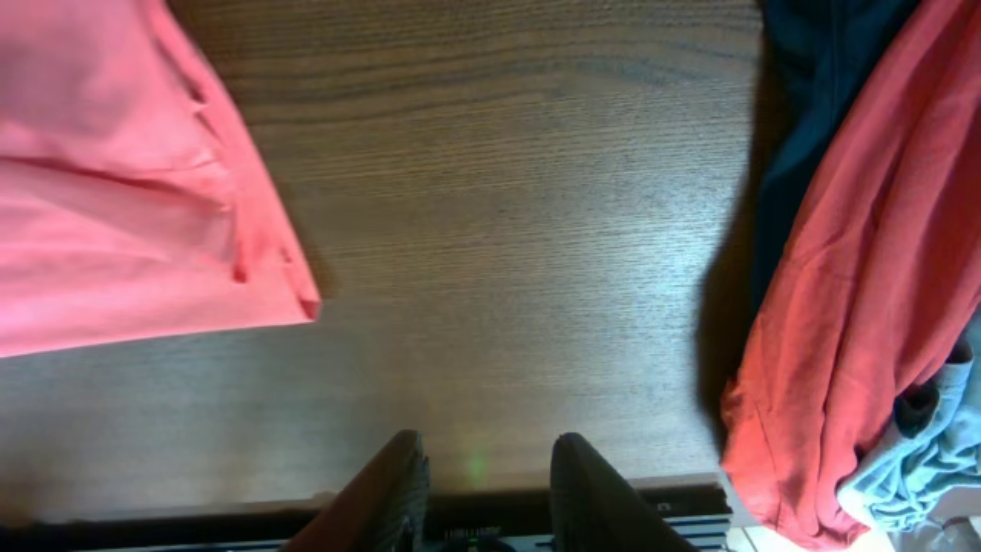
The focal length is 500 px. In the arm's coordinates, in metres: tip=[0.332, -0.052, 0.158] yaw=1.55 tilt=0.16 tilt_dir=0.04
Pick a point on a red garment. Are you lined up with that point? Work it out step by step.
Red garment: at (869, 304)
Going straight down, the gripper lands at: (484, 151)
Offset right in the picture ≈ 0.178 m
Offset up in the picture ≈ -0.055 m
Picture right, in the arm's axes = (cos(yaw), sin(yaw)) = (cos(1.55), sin(1.55)) = (0.021, 1.000)
Picture up, in the arm's axes = (-sin(yaw), cos(yaw)) = (-1.000, 0.021)
Move = offset right · picture right + offset up · picture up = 0.178 · (0.021, 1.000) + (-0.055) · (-1.000, 0.021) = (0.059, 0.177) m
New position = tip + move = (0.332, -0.052) + (0.059, 0.177) = (0.391, 0.125) m
Length of the move = √(0.059² + 0.177²) = 0.187 m
Lined up (within 0.02 m)? 0.187 ≥ 0.02, so no
